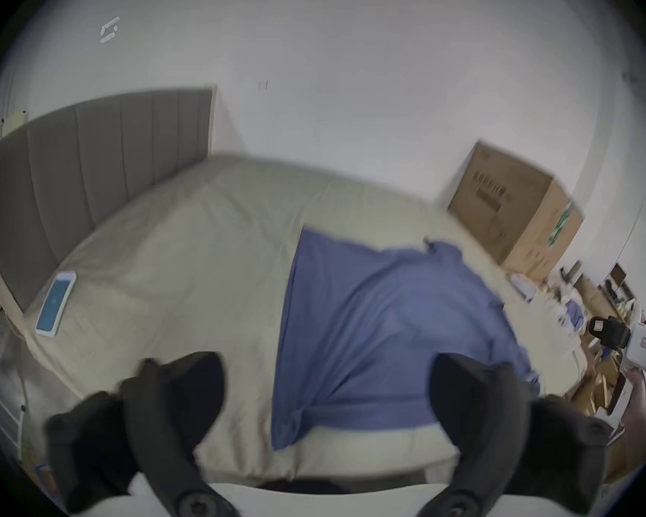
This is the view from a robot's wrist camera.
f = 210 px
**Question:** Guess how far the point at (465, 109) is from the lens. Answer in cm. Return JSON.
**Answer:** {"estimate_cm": 81.8}

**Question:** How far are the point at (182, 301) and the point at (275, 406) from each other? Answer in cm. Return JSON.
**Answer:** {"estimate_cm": 22.7}

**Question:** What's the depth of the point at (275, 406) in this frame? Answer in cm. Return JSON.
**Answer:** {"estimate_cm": 23.2}

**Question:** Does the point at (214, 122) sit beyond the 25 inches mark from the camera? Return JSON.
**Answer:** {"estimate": true}

